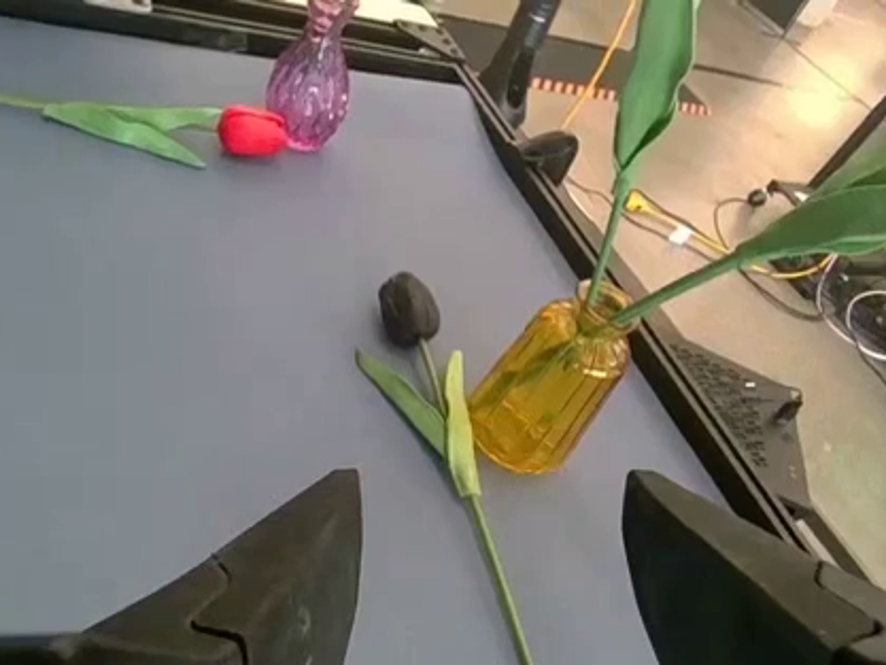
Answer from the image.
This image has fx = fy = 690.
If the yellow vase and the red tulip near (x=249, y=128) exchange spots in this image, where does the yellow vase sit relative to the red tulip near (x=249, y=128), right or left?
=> Left
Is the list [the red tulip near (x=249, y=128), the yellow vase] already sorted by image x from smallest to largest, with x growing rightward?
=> Yes
